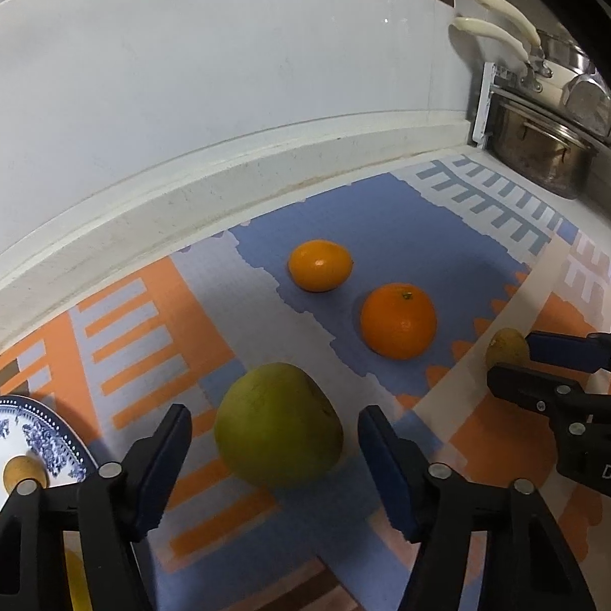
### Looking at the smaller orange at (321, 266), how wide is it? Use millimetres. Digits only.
38

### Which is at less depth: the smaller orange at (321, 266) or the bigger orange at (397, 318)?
bigger orange

